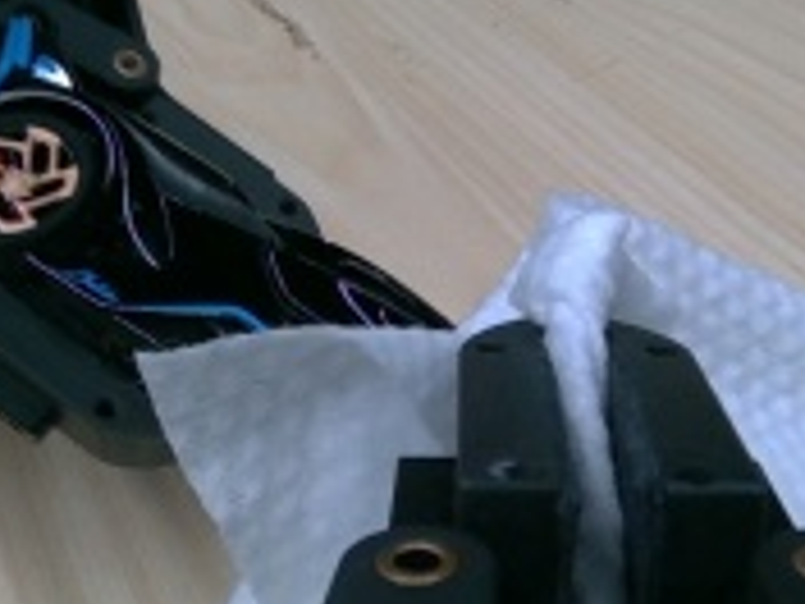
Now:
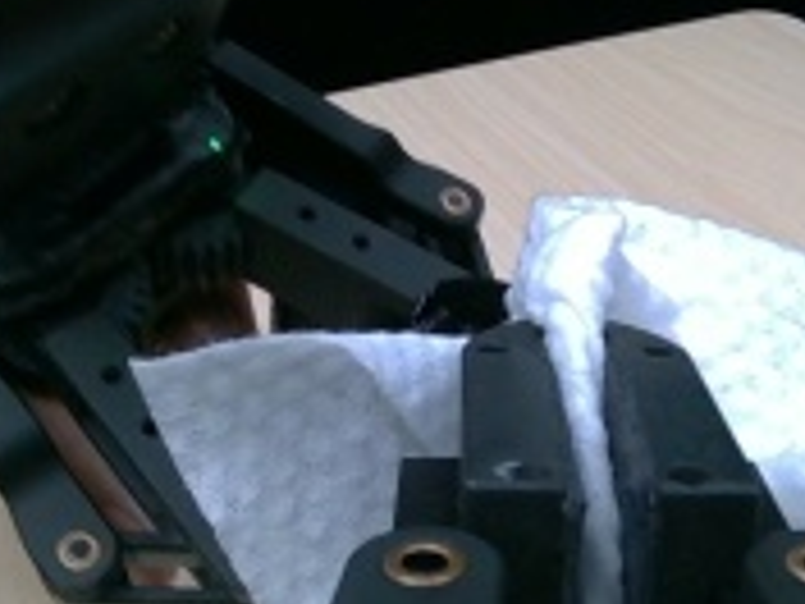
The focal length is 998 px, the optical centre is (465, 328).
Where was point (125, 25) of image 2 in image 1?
out of view
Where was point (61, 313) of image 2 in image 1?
moved
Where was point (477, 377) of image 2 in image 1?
on the gripper
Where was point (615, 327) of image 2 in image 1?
moved
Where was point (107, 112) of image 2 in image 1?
moved
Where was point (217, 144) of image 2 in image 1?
moved
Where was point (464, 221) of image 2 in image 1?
moved
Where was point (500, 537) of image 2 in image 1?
on the gripper
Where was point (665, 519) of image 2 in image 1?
on the gripper
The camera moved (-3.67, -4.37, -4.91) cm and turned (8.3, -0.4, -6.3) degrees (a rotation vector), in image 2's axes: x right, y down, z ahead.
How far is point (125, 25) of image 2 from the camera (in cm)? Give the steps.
Same point in image 1: out of view, so can't triangulate
Estimated depth ≈ 13.8 cm
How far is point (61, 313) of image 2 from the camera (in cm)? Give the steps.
Same point in image 1: it moved, so can't triangulate
Estimated depth ≈ 15.4 cm
